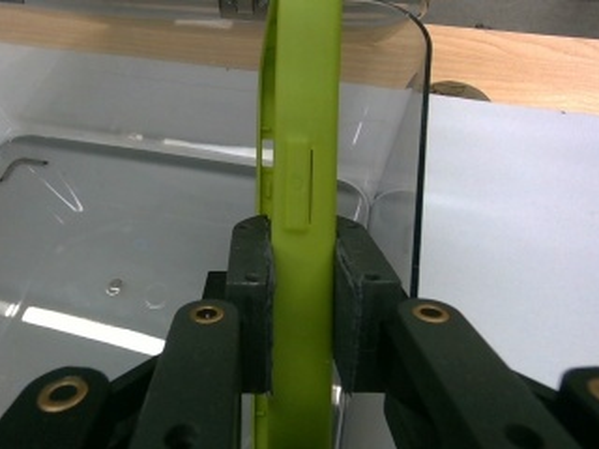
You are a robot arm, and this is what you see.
Measured from the camera, the lime-green phone case near (296, 169) is 3 in away.
The distance between the lens and the surface at (150, 322) is 7 in.
Measured from the camera, the farther of the surface at (216, 176) and the surface at (302, 144) is the surface at (216, 176).
The surface at (547, 322) has a depth from the camera of 7 in.
The segment joining the surface at (532, 169) and the lime-green phone case near (296, 169) has a length of 8 in.
